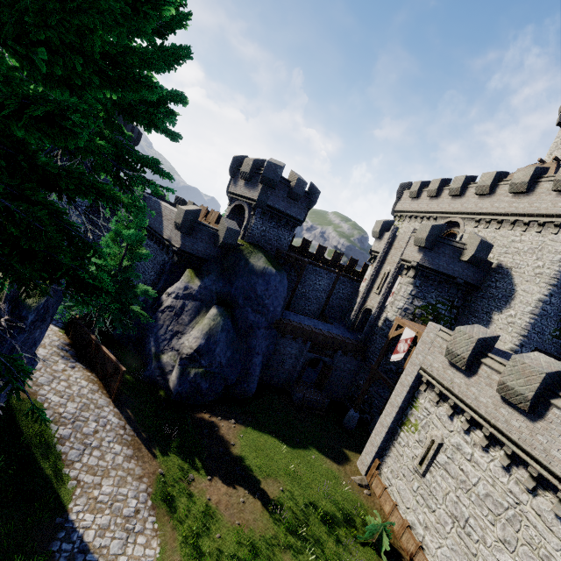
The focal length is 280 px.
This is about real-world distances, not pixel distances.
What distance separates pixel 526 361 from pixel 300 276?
17.1 m

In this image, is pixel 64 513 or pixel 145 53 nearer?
pixel 145 53

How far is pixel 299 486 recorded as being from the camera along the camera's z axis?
15.4 meters

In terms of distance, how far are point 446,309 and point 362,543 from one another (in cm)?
1642

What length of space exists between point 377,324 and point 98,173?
2336 centimetres

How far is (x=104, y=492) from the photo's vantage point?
11.3m

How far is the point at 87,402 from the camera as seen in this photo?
1388cm

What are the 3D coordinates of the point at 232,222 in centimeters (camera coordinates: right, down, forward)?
(-384, -469, 2256)

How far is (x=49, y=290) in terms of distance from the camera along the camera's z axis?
8336 millimetres

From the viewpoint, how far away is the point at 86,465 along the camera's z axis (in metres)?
11.8

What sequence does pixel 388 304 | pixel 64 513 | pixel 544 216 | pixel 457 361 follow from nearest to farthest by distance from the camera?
pixel 64 513 → pixel 457 361 → pixel 544 216 → pixel 388 304

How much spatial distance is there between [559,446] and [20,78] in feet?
57.3

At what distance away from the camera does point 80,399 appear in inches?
544

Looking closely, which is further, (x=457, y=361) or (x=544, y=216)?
(x=544, y=216)

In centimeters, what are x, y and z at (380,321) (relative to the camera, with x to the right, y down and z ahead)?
(905, 367, 2528)

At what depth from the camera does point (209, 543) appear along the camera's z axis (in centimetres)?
1139

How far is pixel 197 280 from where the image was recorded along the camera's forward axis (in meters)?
21.2

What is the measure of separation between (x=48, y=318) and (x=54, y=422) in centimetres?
684

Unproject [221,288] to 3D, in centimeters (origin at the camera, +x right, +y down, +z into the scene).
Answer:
(-450, 63, 2131)

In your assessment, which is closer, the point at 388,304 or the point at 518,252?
the point at 518,252

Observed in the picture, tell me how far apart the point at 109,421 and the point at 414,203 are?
3382cm

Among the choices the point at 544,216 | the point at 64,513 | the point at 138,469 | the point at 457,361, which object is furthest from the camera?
the point at 544,216

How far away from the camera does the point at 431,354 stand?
1630 centimetres
